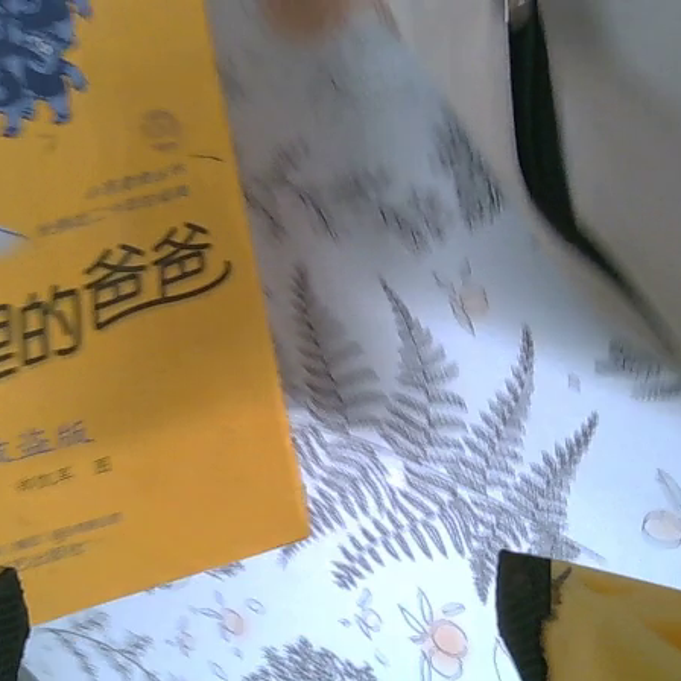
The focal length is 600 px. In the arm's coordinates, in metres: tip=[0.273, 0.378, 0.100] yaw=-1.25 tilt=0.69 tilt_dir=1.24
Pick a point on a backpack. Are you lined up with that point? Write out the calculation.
Backpack: at (646, 137)
Going straight down, the gripper lands at: (439, 470)
Error right in the picture ≈ 0.051 m
Error up in the picture ≈ 0.080 m
Picture right, in the arm's axes = (cos(yaw), sin(yaw)) = (cos(-1.25), sin(-1.25)) = (0.315, -0.949)
Picture up, in the arm's axes = (-sin(yaw), cos(yaw)) = (0.949, 0.315)
Move = error right × picture right + error up × picture up = 0.051 × (0.315, -0.949) + 0.080 × (0.949, 0.315) = (0.092, -0.023) m
New position = tip + move = (0.273, 0.378) + (0.092, -0.023) = (0.365, 0.355) m
Length of the move = √(0.092² + (-0.023)²) = 0.095 m
Lined up (within 0.02 m)? 0.095 ≥ 0.02, so no
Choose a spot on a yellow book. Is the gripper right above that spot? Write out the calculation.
Yellow book: at (26, 351)
Going straight down, the gripper lands at: (439, 470)
Error right in the picture ≈ -0.061 m
Error up in the picture ≈ 0.037 m
Picture right, in the arm's axes = (cos(yaw), sin(yaw)) = (cos(-1.25), sin(-1.25)) = (0.315, -0.949)
Picture up, in the arm's axes = (-sin(yaw), cos(yaw)) = (0.949, 0.315)
Move = error right × picture right + error up × picture up = -0.061 × (0.315, -0.949) + 0.037 × (0.949, 0.315) = (0.016, 0.070) m
New position = tip + move = (0.273, 0.378) + (0.016, 0.070) = (0.289, 0.448) m
Length of the move = √(0.016² + 0.070²) = 0.072 m
Lined up (within 0.02 m)? 0.072 ≥ 0.02, so no
